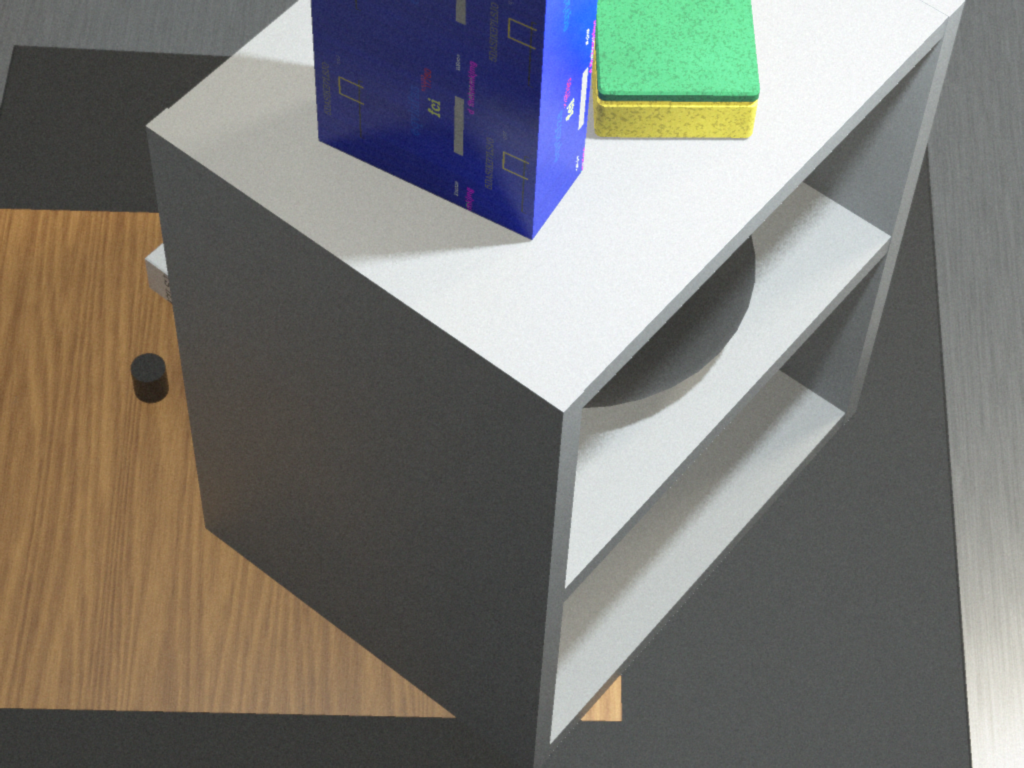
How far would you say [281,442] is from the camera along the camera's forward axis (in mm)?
1087

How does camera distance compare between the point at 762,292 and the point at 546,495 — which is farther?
the point at 762,292

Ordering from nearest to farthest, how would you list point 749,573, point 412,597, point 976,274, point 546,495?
point 546,495 < point 412,597 < point 749,573 < point 976,274

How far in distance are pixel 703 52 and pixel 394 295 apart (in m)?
0.16

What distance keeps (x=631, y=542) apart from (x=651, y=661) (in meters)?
0.06

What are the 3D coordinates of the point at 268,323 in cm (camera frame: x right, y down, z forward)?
(-10.3, -2.6, 101.3)

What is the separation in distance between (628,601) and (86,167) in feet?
1.35

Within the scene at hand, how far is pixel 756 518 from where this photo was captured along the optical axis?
123.3 centimetres

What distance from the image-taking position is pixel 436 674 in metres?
1.15

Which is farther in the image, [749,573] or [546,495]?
[749,573]

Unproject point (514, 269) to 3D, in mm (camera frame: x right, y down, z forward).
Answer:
(1, -44, 931)

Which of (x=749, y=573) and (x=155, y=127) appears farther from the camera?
(x=749, y=573)

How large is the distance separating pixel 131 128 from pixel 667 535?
1.321 ft

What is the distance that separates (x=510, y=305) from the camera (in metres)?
0.92

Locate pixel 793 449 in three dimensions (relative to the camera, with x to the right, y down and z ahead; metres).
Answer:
(0.146, 0.034, 1.248)

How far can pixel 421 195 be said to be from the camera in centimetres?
95.0

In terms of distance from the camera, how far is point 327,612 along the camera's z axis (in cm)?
119.0

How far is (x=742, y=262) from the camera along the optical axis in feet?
3.61

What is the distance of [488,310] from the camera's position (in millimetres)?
919

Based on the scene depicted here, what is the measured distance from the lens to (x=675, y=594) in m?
1.20

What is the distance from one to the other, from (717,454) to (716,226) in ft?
1.04

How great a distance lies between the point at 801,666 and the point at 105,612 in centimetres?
34.7

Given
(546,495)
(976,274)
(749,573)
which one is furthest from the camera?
(976,274)
